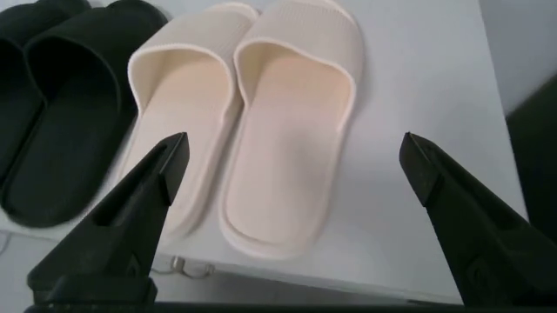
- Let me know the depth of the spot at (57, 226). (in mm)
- I'd estimate 250 millimetres.
